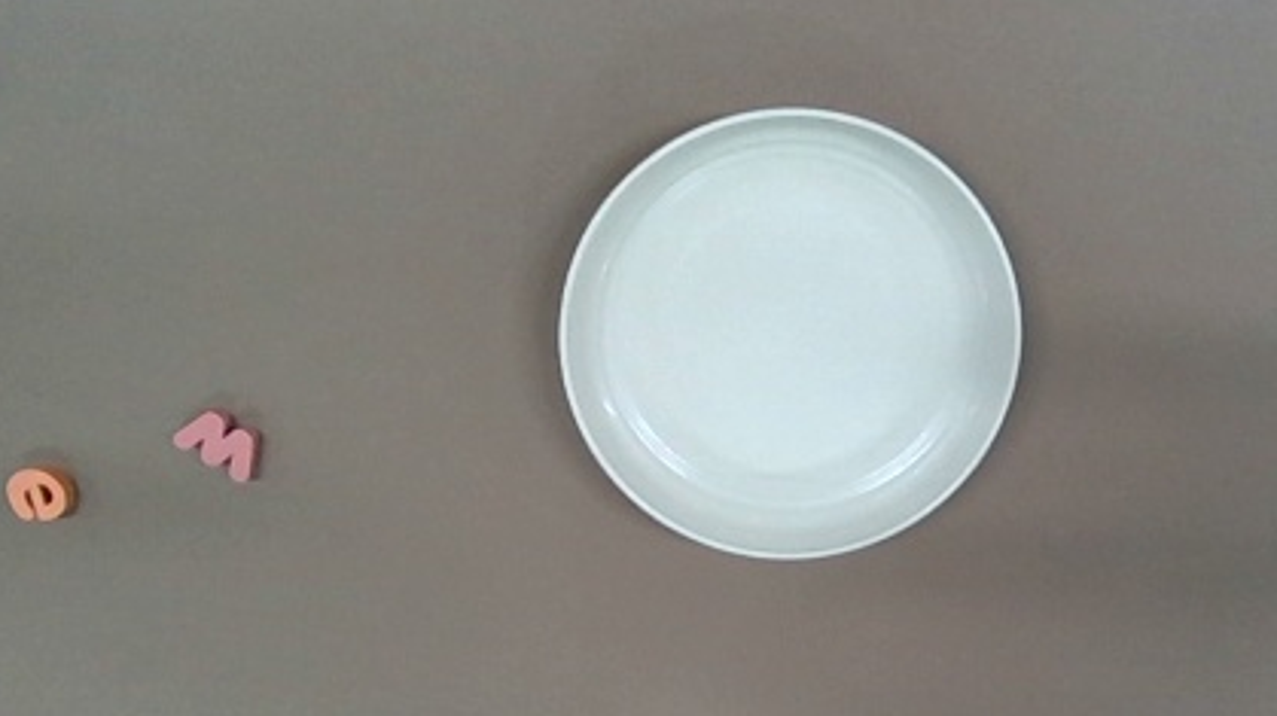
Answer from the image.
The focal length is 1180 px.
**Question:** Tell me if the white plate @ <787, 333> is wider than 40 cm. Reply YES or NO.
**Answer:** NO

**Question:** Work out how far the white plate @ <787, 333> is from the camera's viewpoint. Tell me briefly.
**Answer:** Looks like 52.5 cm.

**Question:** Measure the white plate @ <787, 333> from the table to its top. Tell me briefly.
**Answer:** Its top is 1.8 cm up.

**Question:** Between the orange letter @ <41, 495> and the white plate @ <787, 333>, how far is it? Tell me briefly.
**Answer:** It comes to 34.7 cm.

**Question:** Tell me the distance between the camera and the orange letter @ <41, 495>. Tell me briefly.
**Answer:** About 53.2 cm.

